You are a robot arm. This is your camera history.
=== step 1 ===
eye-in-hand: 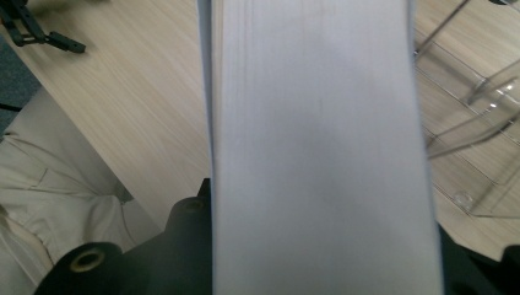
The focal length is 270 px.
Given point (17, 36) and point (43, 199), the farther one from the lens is point (43, 199).
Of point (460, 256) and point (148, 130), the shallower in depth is point (460, 256).
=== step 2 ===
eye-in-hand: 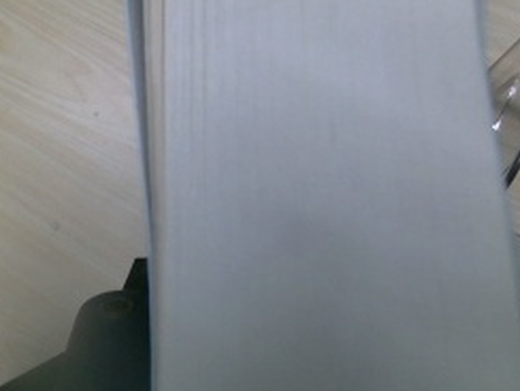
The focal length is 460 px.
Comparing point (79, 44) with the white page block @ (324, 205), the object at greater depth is point (79, 44).
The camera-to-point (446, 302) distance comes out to 67 mm.
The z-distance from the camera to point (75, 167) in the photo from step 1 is 407 mm.
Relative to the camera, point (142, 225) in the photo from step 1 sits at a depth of 390 mm.
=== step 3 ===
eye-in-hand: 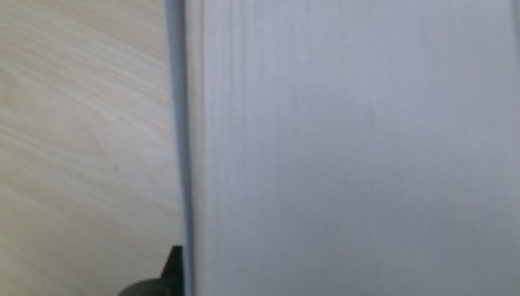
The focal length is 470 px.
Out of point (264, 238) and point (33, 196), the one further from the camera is point (33, 196).
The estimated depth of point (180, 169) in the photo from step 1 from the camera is 323 mm.
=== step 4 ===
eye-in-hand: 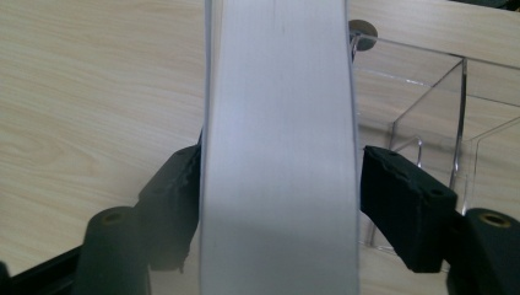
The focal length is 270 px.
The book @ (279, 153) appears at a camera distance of 69 mm.
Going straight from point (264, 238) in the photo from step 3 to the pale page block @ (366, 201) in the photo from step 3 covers 16 mm.
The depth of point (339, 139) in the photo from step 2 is 71 mm.
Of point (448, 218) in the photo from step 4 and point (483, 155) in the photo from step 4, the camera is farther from point (483, 155) in the photo from step 4.
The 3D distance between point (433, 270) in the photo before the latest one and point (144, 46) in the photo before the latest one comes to 321 mm.
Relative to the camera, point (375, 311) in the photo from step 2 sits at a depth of 66 mm.
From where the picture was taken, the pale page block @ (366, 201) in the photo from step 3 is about 67 mm away.
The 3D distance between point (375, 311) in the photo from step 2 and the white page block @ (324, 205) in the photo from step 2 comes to 16 mm.
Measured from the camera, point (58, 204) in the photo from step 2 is 315 mm away.
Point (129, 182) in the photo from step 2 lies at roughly 319 mm from the camera.
